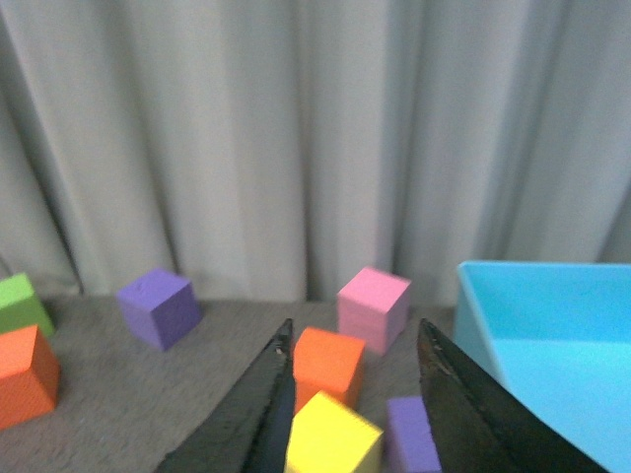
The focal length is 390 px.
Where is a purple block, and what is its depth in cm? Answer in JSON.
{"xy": [159, 304], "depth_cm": 42.8}
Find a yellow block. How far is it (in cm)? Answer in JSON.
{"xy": [331, 439], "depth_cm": 27.7}
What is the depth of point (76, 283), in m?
0.543
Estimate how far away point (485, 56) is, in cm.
37.8
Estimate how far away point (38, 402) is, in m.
0.372
